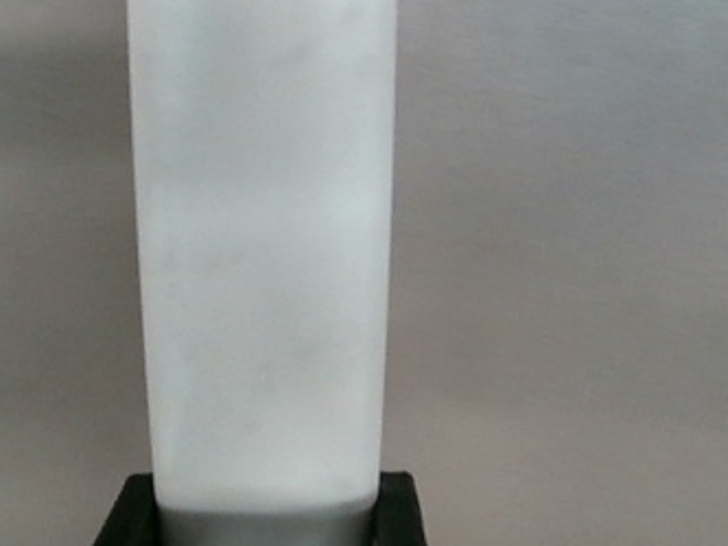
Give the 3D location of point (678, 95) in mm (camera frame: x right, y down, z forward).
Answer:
(91, -52, 245)

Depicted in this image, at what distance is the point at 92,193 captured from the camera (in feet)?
0.823

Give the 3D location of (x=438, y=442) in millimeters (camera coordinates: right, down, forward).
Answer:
(23, 54, 276)

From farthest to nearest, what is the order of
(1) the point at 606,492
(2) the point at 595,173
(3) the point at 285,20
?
(1) the point at 606,492 > (2) the point at 595,173 > (3) the point at 285,20

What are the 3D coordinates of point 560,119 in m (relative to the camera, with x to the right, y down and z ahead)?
(0.057, -0.045, 0.247)

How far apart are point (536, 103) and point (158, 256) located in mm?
151

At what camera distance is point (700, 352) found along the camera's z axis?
26.7cm

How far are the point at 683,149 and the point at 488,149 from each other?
0.057 m

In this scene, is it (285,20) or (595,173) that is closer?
(285,20)

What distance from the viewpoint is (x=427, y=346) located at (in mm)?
267

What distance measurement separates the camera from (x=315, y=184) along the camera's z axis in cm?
12.1

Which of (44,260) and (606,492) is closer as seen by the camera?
(44,260)

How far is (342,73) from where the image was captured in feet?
0.385

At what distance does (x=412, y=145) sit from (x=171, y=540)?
5.54 inches

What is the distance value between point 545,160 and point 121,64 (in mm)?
127

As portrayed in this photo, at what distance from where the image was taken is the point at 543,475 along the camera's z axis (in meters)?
0.280

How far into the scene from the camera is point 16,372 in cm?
26.7

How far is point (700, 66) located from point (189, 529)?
0.191 m

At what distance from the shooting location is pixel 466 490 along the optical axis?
0.922 ft

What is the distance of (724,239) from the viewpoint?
257mm

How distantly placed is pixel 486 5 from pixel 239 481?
6.23 inches

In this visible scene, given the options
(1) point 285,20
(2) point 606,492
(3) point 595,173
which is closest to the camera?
(1) point 285,20

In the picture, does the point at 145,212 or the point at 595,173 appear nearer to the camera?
the point at 145,212
